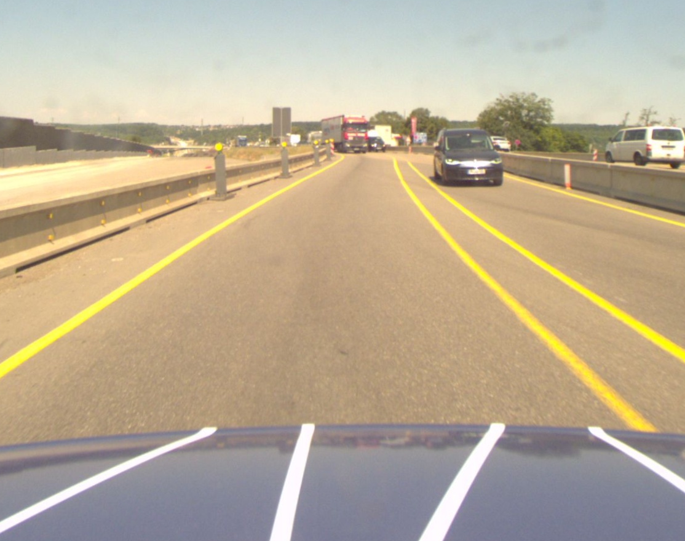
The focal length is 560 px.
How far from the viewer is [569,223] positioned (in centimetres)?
1060

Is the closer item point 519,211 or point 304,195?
point 519,211

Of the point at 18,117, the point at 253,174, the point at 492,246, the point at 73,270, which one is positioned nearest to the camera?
the point at 73,270

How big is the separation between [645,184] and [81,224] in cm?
1116

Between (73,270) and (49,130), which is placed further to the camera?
(49,130)

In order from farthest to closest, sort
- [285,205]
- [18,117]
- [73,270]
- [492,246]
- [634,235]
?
[18,117] → [285,205] → [634,235] → [492,246] → [73,270]

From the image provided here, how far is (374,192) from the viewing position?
1666 centimetres

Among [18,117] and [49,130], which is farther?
[49,130]

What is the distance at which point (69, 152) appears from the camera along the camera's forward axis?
241 feet

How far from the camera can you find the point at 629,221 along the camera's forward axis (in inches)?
431

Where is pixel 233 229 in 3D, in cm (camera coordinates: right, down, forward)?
(-205, -76, 1046)

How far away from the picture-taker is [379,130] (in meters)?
77.1

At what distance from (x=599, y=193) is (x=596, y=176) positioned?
1.84 ft

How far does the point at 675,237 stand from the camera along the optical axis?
9.15 m

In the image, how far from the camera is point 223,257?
815 centimetres

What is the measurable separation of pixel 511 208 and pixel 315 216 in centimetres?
437

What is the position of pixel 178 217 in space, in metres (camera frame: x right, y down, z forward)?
(-3.59, -1.14, 12.04)

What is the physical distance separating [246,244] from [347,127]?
162ft

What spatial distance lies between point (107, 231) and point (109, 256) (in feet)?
3.43

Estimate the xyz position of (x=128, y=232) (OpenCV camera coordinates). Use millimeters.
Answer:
(-3753, -666, 9667)

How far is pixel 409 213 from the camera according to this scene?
12.2 m

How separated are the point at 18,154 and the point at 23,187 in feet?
113

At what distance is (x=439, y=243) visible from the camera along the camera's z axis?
8.88 meters
